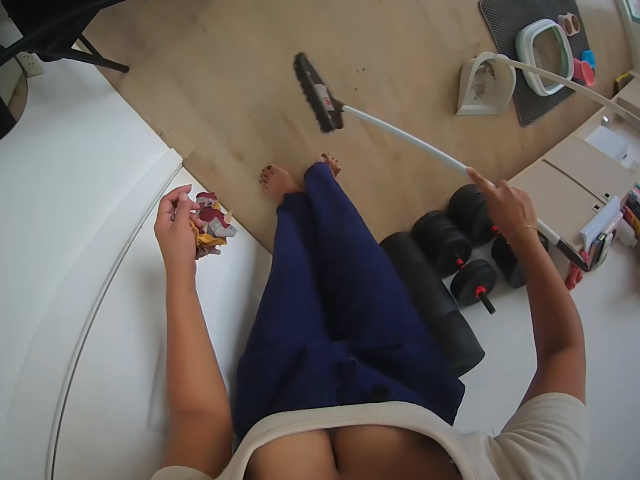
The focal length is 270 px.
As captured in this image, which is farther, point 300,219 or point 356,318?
point 300,219

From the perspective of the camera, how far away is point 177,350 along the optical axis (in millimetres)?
300

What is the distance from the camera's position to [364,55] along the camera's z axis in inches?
27.88

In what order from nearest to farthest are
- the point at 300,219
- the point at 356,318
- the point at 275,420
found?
1. the point at 275,420
2. the point at 356,318
3. the point at 300,219

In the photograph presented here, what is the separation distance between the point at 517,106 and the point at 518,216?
0.918 metres

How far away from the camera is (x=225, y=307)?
63.1 cm

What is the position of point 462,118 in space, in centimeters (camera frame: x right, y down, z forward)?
(54.1, -46.0, 85.7)

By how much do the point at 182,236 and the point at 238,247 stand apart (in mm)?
519

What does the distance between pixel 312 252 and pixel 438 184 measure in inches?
26.51

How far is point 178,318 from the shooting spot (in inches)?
12.32

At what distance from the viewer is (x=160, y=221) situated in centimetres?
32.8

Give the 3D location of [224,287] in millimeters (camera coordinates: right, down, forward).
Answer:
(-248, 125, 673)

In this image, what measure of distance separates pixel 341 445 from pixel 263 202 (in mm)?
848

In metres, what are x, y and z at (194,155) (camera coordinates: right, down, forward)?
(-0.405, -0.281, 0.794)

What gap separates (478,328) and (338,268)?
22.03 inches

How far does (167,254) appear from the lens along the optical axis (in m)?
0.320

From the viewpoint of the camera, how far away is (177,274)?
317mm

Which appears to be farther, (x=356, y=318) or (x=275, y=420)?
(x=356, y=318)

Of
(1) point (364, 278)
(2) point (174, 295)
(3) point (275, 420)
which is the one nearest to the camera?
(3) point (275, 420)

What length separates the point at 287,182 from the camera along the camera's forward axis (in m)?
0.883

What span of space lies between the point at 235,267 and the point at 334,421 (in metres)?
0.616

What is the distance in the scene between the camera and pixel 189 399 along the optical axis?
0.883ft
